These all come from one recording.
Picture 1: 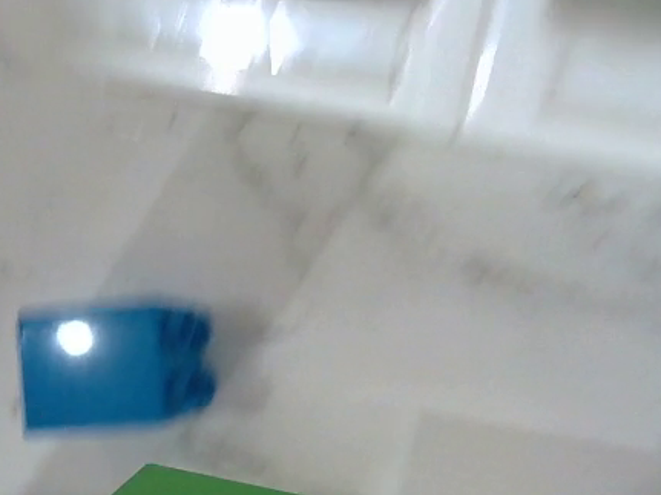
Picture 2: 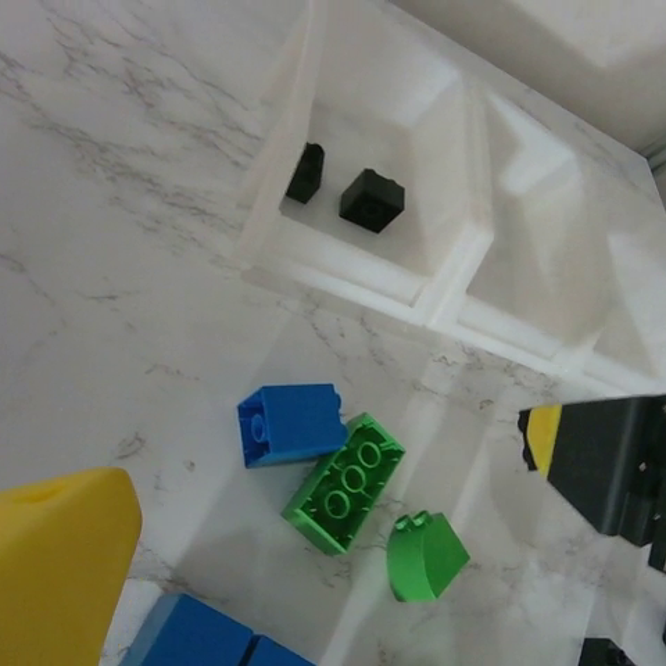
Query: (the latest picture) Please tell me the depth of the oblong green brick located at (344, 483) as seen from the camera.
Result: 26cm.
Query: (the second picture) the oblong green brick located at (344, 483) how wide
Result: Approximately 3cm.
